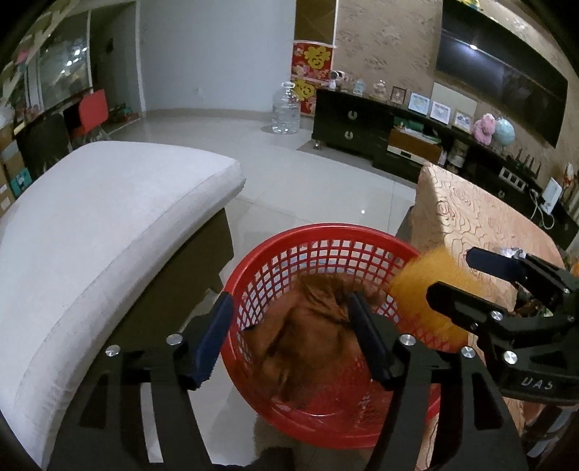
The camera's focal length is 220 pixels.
whats closer to the camera the surface at (132, 340) or the dark TV cabinet @ (362, 126) The surface at (132, 340)
Is distance camera to the surface at (230, 204) smaller than 2 feet? True or false? False
What is the distance between the camera and the surface at (148, 106)? Round it. 8 feet
For this image, determine the depth of the surface at (263, 58). Round it. 5 feet
How much distance separates the camera from the surface at (169, 139)? Round it. 5 feet
Find the distance between the surface at (371, 165) and the camera. Round it. 4 feet
